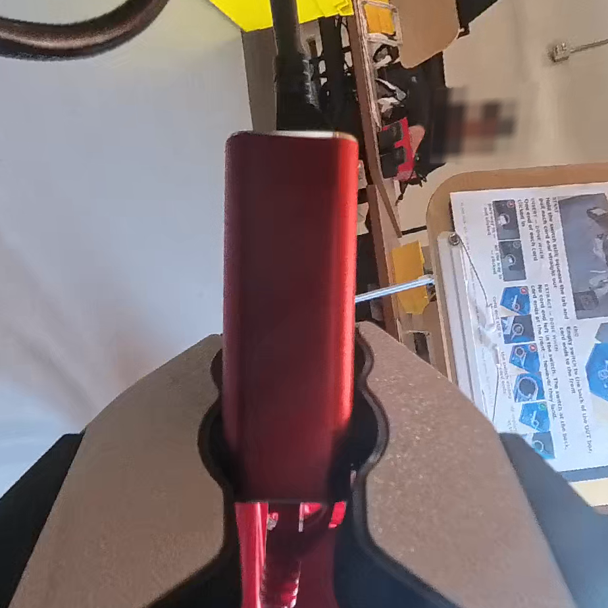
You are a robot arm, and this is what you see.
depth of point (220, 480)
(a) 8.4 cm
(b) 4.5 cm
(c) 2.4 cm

a

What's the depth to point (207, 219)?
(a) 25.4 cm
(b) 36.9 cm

b

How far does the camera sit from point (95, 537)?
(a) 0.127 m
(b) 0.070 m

b

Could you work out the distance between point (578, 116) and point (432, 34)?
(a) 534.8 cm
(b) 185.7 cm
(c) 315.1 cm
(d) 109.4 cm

c

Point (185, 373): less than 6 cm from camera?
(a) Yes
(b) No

b

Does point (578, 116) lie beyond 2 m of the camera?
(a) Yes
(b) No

a

